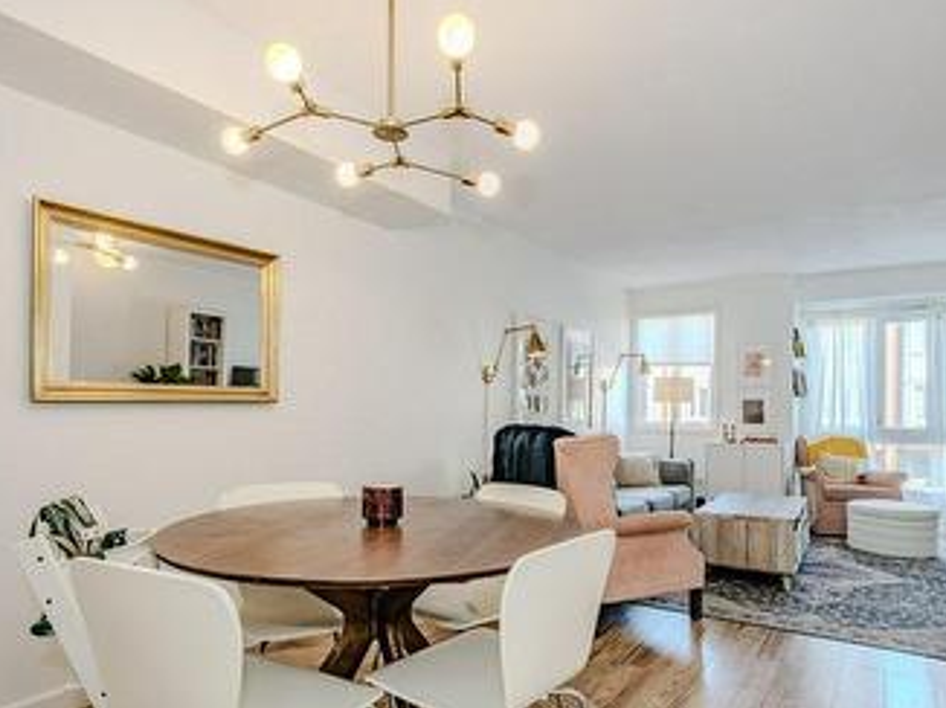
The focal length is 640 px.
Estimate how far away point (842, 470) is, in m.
5.807
